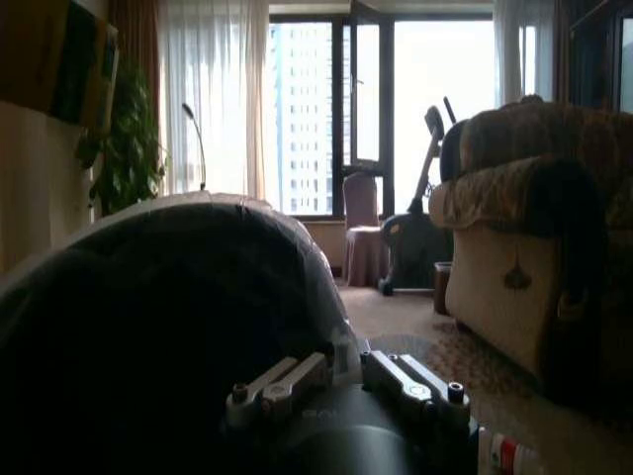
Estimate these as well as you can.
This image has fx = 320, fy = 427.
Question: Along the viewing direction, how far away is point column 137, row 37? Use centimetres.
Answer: 340.9 centimetres.

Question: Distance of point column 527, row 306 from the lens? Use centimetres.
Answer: 120.0 centimetres.

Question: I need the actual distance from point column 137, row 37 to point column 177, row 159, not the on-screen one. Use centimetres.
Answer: 103.8 centimetres.

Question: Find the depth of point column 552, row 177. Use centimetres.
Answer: 108.2 centimetres.

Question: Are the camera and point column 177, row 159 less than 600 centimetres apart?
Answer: Yes.

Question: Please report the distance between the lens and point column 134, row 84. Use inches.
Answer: 109.8 inches.

